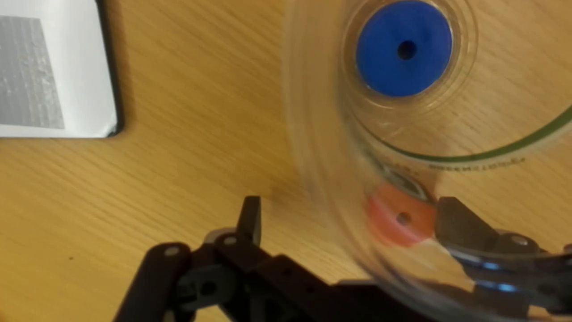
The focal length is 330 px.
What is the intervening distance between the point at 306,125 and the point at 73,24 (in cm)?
11.0

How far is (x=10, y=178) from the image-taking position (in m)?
0.172

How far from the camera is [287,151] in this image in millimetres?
163

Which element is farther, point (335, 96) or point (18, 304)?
point (18, 304)

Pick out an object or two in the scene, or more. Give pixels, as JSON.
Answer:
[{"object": "blue ring", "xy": [384, 58]}, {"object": "orange ring", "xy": [387, 218]}]

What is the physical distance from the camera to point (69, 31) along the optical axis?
0.141m

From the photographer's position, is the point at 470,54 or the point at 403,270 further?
the point at 403,270

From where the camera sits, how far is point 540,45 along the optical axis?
0.142m

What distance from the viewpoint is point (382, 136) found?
158 mm

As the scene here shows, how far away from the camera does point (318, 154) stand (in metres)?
0.163

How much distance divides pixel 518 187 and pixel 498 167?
16mm

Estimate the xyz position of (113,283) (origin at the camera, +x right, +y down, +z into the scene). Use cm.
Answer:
(-10.2, 7.1, 19.4)

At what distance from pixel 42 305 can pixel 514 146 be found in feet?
0.916

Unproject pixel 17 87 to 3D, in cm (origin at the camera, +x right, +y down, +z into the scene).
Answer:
(-12.3, -3.4, 14.9)

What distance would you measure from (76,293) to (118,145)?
10.2 centimetres

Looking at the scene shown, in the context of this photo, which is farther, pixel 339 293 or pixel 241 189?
pixel 241 189

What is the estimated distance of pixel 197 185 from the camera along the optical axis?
171 millimetres

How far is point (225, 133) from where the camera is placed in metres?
0.160
